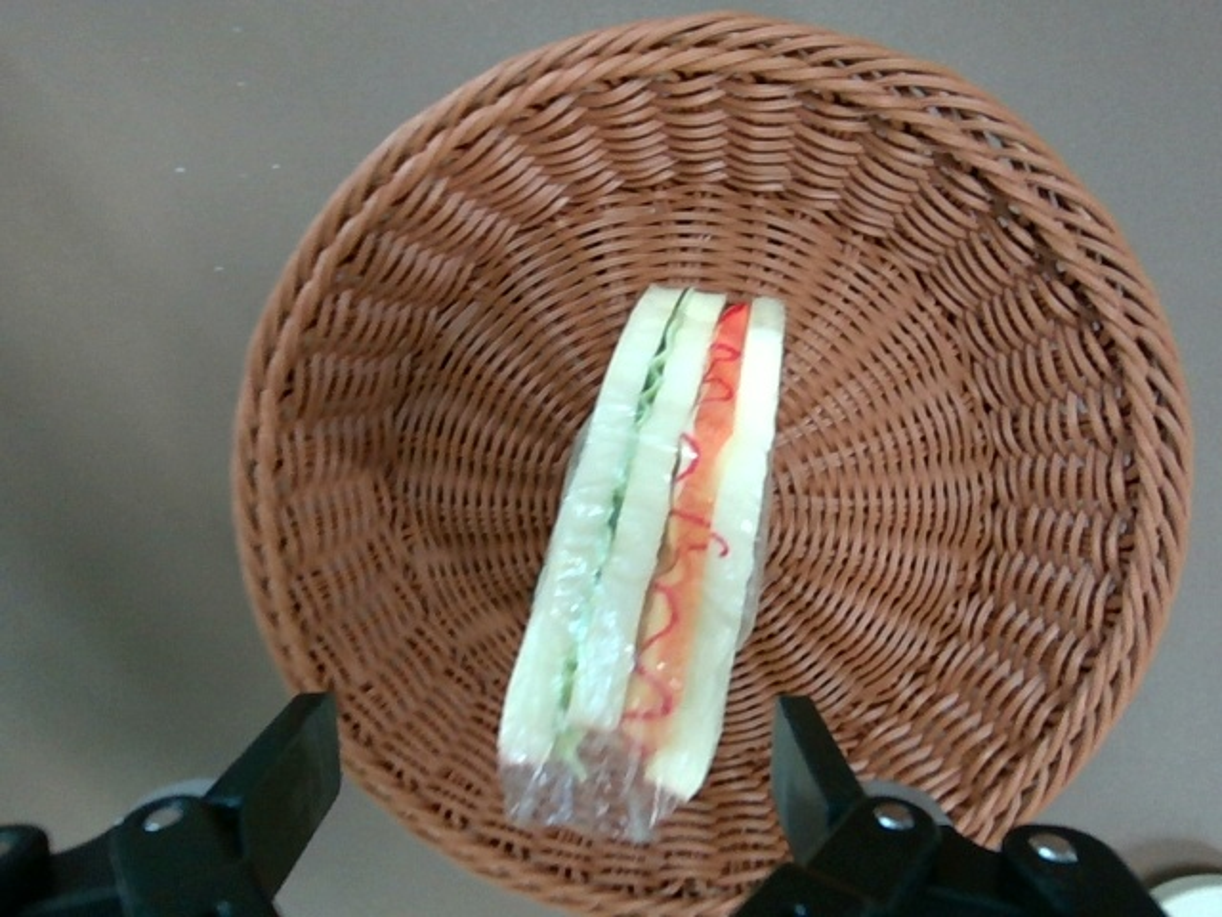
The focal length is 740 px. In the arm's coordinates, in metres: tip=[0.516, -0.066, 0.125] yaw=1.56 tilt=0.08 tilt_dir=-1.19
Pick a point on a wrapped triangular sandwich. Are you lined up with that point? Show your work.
Wrapped triangular sandwich: at (655, 554)
Spot straight below the gripper: (563, 696)
Offset right in the image ≈ 0.021 m
Offset up in the image ≈ 0.025 m
Image right, in the arm's axes = (cos(yaw), sin(yaw)) = (cos(1.56), sin(1.56)) = (0.011, 1.000)
Image up, in the arm's axes = (-sin(yaw), cos(yaw)) = (-1.000, 0.011)
Move = offset right × image right + offset up × image up = 0.021 × (0.011, 1.000) + 0.025 × (-1.000, 0.011) = (-0.025, 0.021) m
Target = tip + move = (0.516, -0.066) + (-0.025, 0.021) = (0.491, -0.045) m
Distance to move = √((-0.025)² + 0.021²) = 0.033 m
Lined up (within 0.02 m)? 0.033 ≥ 0.02, so no
